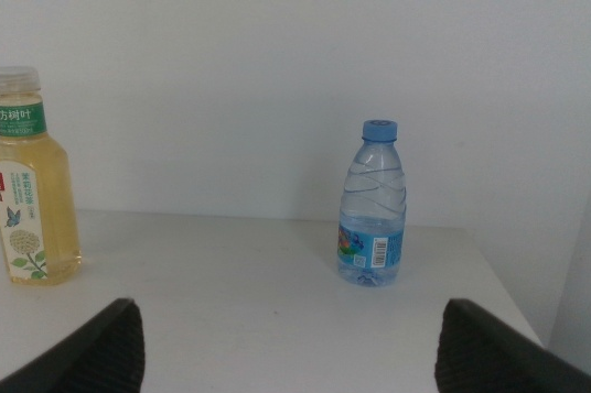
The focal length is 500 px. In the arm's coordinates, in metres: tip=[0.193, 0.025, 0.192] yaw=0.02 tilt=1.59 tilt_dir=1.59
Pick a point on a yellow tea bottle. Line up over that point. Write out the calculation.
Yellow tea bottle: at (29, 182)
Going straight down, the gripper lands: below the image
Gap right in the image ≈ -0.218 m
Gap up in the image ≈ 0.324 m
Image right, in the arm's axes = (cos(yaw), sin(yaw)) = (cos(0.02), sin(0.02)) = (1.000, 0.020)
Image up, in the arm's axes = (-sin(yaw), cos(yaw)) = (-0.020, 1.000)
Move = gap right × image right + gap up × image up = -0.218 × (1.000, 0.020) + 0.324 × (-0.020, 1.000) = (-0.224, 0.320) m
Goal = tip + move = (0.193, 0.025) + (-0.224, 0.320) = (-0.031, 0.345) m
Distance to move = √((-0.224)² + 0.320²) = 0.391 m
Lined up before the move (within 0.02 m)? 0.391 ≥ 0.02, so no
